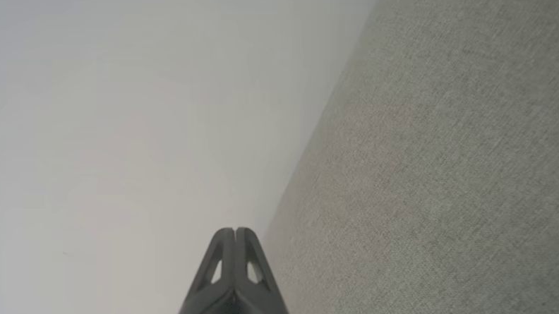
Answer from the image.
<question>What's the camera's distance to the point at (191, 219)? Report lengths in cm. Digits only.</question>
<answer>62.8</answer>
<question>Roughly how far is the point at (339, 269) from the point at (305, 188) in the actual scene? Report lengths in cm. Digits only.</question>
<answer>12.2</answer>
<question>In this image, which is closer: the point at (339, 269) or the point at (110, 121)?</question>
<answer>point at (339, 269)</answer>
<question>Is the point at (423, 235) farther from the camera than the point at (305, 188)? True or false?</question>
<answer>False.</answer>
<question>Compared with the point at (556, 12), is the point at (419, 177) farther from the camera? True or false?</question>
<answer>True.</answer>
